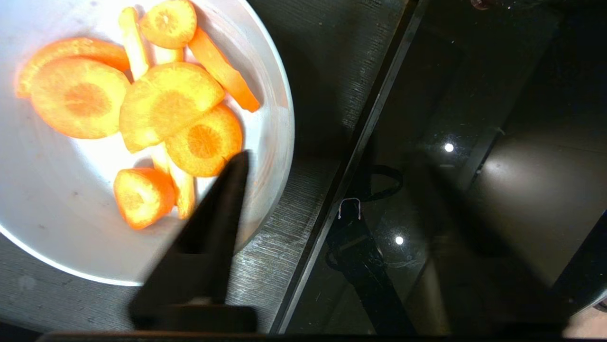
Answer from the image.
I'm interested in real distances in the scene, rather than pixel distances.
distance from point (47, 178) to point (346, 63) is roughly 5.6 inches
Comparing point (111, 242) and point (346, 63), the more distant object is point (346, 63).
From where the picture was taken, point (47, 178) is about 5.0 inches away.
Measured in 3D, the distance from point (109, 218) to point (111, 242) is 0.5 inches.
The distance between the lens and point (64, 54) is 5.3 inches.
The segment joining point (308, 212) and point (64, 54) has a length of 5.3 inches.
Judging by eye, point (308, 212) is 6.5 inches from the camera.
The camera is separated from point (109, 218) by 5.4 inches.
